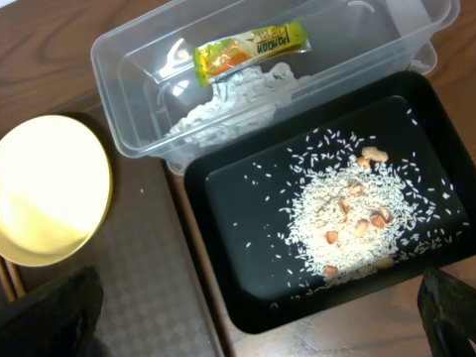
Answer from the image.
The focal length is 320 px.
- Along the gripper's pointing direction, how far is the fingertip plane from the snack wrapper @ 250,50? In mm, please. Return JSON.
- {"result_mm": 322}
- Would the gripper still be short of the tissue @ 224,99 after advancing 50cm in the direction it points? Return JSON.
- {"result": false}
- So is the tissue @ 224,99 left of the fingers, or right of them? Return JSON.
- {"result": "left"}
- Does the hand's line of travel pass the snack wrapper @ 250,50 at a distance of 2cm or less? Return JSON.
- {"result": false}
